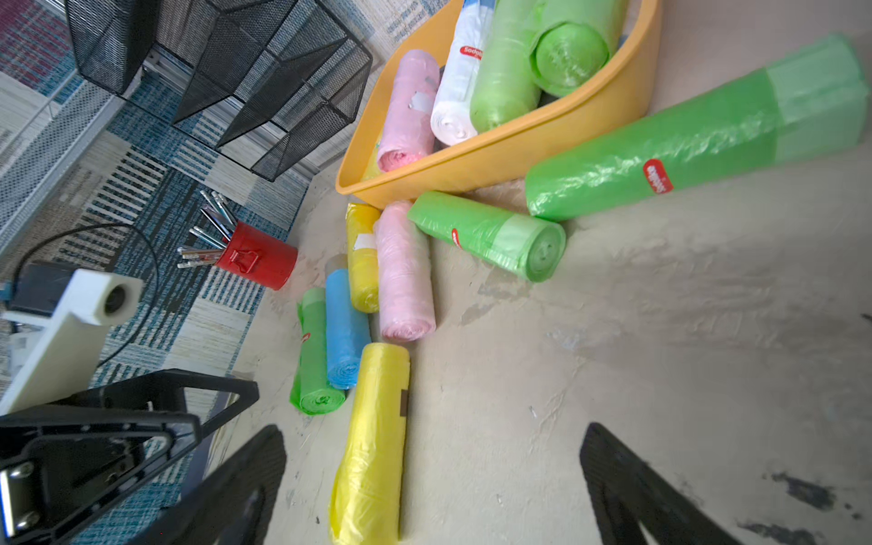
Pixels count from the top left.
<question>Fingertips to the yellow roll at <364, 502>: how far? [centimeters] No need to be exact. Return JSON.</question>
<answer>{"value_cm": 16}</answer>
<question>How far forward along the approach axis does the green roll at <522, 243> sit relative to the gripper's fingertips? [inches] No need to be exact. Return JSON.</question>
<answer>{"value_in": 5}</answer>
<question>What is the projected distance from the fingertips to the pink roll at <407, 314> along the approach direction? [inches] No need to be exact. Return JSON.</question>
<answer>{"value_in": 6}</answer>
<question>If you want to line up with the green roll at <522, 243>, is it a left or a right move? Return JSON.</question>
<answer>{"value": "right"}</answer>
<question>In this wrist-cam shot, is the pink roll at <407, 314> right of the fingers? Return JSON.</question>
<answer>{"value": false}</answer>
